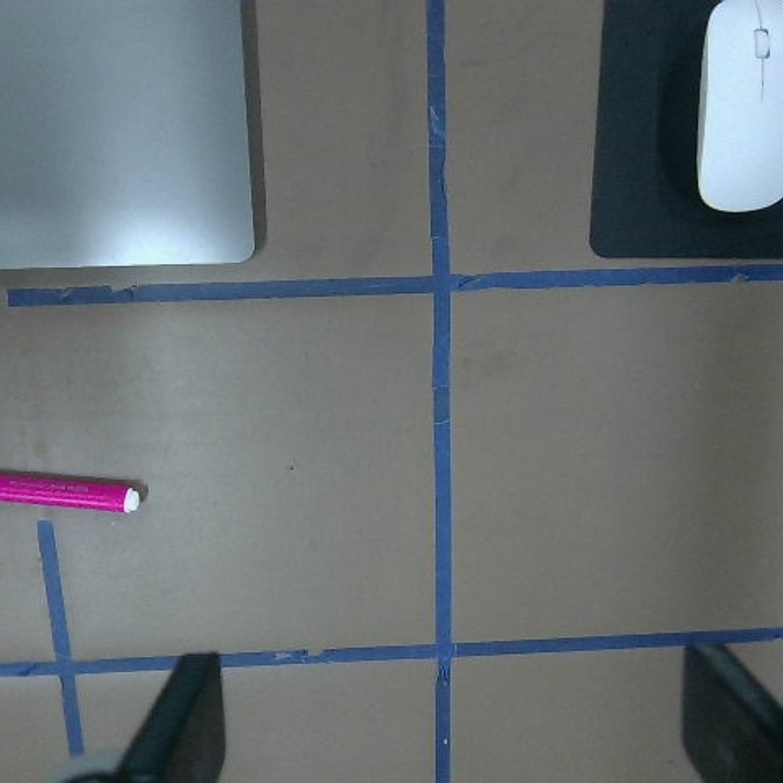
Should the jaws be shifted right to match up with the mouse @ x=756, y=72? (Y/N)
Y

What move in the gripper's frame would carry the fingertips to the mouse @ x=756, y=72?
0.181 m right, then 0.205 m up, then 0.258 m forward

